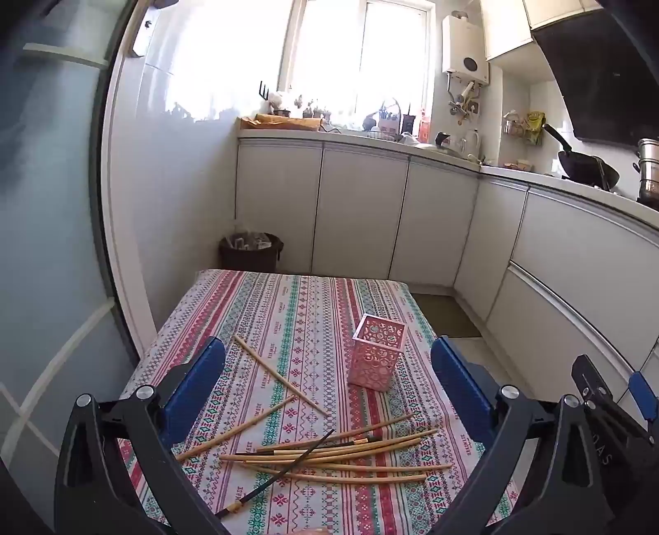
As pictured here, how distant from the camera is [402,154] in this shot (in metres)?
1.036

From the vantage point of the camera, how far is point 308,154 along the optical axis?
3.408 feet

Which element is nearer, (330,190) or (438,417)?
(438,417)

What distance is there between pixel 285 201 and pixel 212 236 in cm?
37.9

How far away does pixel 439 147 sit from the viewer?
1.165m

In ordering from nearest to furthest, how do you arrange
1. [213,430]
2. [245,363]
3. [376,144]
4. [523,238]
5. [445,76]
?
[213,430] → [245,363] → [523,238] → [376,144] → [445,76]

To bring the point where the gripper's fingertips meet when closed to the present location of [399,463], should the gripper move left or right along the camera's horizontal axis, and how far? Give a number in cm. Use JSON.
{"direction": "right", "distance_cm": 9.3}

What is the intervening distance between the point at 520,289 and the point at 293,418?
905 millimetres

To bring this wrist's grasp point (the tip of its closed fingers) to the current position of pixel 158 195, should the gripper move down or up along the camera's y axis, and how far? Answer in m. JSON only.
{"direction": "up", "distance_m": 0.220}

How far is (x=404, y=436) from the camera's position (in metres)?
0.290

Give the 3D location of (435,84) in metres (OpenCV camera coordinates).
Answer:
(0.728, -1.267, 1.284)

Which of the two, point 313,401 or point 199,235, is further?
point 199,235

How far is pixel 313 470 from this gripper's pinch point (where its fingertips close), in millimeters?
242

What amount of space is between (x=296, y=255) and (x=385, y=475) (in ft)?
3.523

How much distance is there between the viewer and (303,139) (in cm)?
100.7

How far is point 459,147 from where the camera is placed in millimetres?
1368

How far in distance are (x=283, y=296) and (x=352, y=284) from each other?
0.200 meters

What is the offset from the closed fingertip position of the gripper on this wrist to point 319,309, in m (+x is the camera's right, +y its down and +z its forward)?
(-0.022, 0.057, 0.453)

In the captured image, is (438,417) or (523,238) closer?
(438,417)

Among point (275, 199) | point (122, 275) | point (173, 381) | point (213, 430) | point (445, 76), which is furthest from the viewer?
point (445, 76)

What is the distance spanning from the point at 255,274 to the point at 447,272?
1033 mm

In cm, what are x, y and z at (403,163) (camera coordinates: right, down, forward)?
(33.8, -48.4, 105.2)

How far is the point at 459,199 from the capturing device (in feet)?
3.647

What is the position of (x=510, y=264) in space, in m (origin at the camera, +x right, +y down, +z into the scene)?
(0.733, -0.023, 0.841)

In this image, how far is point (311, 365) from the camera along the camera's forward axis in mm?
423

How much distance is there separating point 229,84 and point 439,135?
1045 millimetres

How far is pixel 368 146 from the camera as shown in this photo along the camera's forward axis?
3.356 feet
